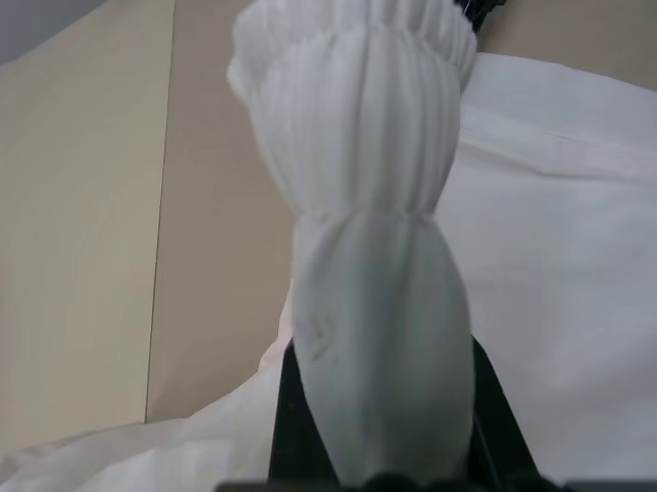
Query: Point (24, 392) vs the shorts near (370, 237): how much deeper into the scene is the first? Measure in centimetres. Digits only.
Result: 23.5
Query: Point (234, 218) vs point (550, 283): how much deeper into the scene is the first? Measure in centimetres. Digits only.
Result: 9.8
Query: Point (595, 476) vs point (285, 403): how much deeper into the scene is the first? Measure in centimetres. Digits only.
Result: 7.8
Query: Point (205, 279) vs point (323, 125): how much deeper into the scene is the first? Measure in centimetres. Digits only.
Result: 20.6
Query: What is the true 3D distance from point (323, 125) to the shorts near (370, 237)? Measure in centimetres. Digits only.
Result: 1.9
